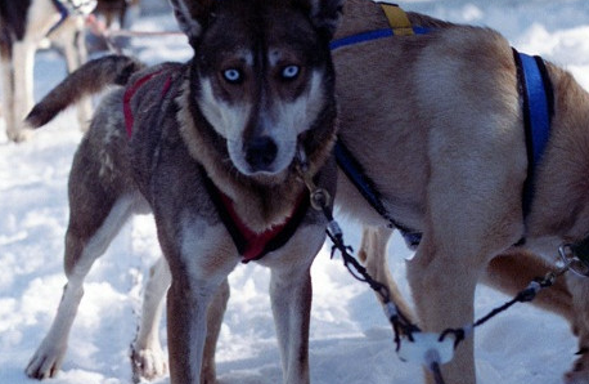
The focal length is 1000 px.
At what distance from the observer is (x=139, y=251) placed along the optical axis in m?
4.96

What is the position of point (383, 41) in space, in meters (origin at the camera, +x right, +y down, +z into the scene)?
(0.30, -0.51, 3.39)

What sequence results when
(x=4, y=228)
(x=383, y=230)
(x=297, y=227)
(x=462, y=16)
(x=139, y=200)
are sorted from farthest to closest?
(x=462, y=16)
(x=4, y=228)
(x=383, y=230)
(x=139, y=200)
(x=297, y=227)

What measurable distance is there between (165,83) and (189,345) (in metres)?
0.96

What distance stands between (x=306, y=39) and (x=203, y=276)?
2.45 ft

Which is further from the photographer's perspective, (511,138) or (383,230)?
(383,230)

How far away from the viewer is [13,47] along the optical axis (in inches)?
279

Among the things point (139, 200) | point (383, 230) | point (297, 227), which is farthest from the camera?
point (383, 230)

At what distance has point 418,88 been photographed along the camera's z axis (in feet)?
10.5

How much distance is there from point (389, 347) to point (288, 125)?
1417 millimetres

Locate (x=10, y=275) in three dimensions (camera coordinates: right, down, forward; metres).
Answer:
(-1.35, 0.39, 4.75)

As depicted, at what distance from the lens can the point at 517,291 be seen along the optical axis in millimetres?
3591

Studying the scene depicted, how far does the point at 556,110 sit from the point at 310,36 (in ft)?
2.68

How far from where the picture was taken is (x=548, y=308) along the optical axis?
355cm

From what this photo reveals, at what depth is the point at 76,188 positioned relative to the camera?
3.74 metres

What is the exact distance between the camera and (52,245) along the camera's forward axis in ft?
16.7

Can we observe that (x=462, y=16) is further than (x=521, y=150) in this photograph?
Yes

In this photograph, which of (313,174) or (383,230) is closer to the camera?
(313,174)

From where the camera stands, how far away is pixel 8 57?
23.3 ft

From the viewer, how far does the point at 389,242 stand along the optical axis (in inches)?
187

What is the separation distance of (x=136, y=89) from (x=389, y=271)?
57.4 inches

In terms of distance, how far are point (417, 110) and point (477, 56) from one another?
258 millimetres

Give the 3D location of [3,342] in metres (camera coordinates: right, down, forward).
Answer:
(-1.20, 0.62, 4.12)
